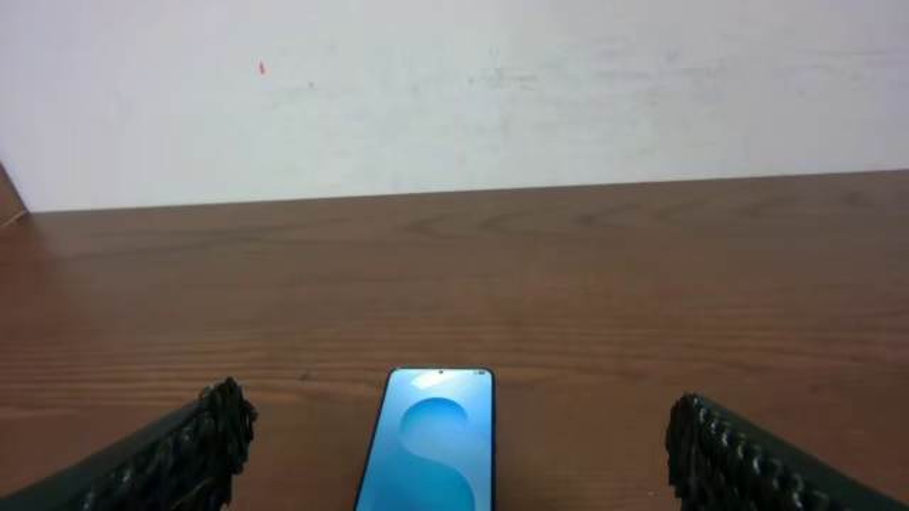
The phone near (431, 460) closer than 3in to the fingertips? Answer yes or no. No.
